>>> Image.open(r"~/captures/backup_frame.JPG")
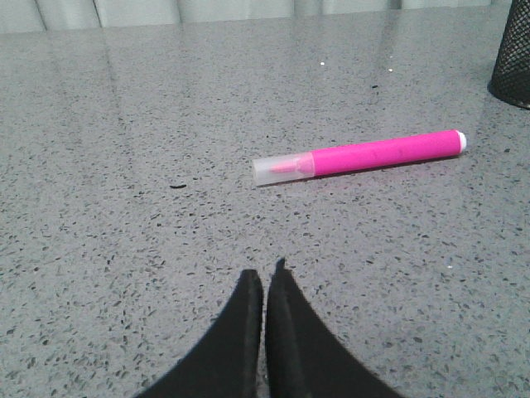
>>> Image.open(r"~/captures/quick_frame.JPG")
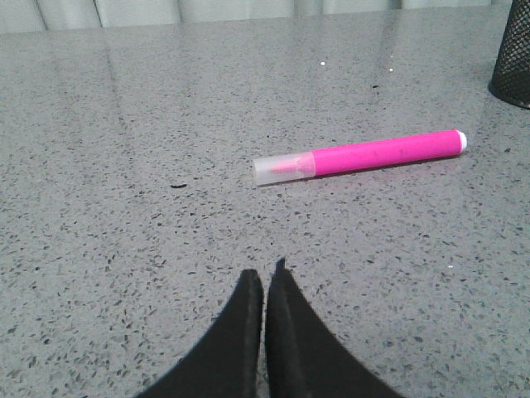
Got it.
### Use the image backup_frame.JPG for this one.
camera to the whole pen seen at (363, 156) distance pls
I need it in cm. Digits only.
23.6

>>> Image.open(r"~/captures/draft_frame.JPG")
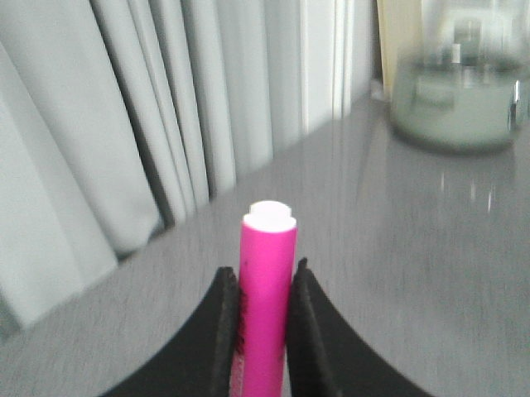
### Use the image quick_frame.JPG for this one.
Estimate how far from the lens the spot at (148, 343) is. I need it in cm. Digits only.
15.5

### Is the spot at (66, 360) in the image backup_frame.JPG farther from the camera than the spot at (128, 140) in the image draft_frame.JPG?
no

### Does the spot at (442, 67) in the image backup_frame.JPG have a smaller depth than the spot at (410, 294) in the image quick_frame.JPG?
no

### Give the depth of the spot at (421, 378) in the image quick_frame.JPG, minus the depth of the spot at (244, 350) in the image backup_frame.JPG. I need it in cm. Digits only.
6.6

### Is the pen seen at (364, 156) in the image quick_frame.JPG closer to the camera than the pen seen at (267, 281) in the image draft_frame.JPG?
no

